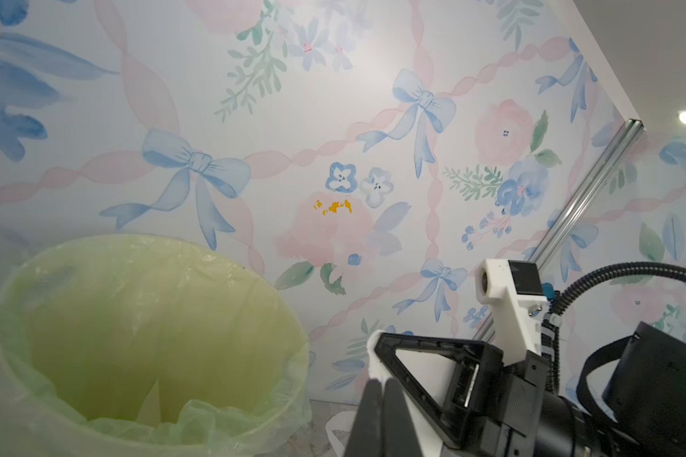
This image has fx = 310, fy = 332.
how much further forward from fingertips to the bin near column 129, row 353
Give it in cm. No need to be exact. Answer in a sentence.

Ignoring sideways offset, the bin near column 129, row 353 is ahead of the fingertips along the tool axis by 21 cm.

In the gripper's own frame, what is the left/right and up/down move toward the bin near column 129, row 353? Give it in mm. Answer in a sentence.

The sideways and vertical offset from the gripper's axis to the bin near column 129, row 353 is 313 mm to the left and 226 mm down.

